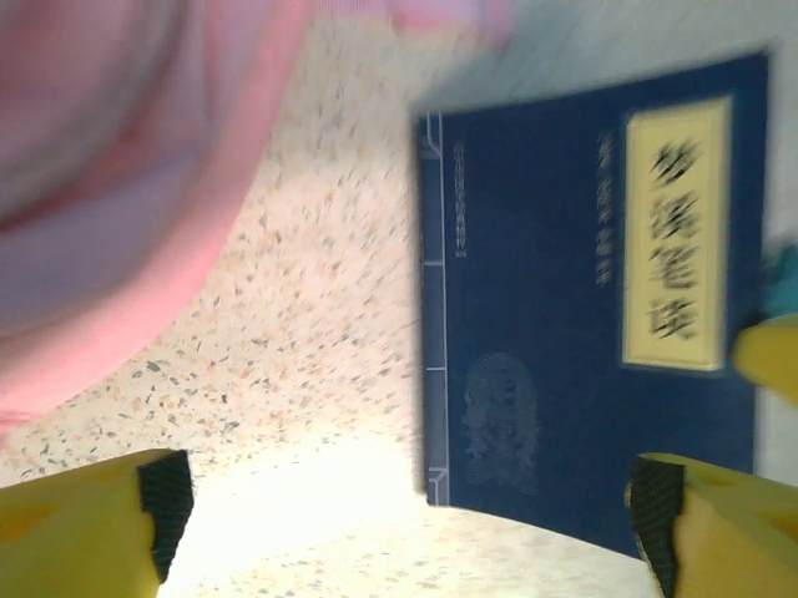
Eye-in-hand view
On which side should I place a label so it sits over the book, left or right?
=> right
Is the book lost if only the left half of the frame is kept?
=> yes
